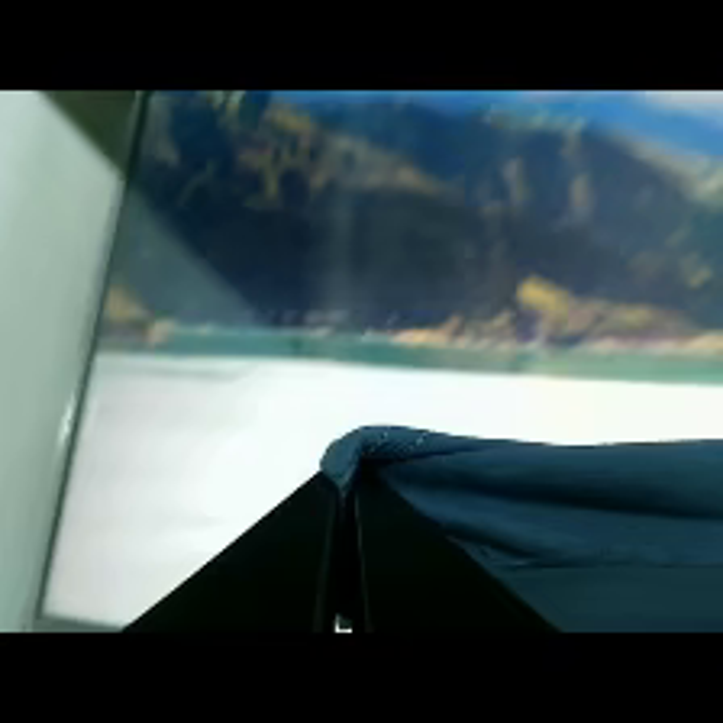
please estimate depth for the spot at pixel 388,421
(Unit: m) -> roughly 0.690 m
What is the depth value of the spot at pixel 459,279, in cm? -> roughly 72.1 cm
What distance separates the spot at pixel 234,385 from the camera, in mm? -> roughly 747 mm
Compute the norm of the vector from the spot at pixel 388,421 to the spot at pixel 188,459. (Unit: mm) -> roughly 195 mm
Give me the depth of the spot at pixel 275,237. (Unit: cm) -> roughly 79.2 cm
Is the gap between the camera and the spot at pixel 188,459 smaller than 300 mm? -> nope
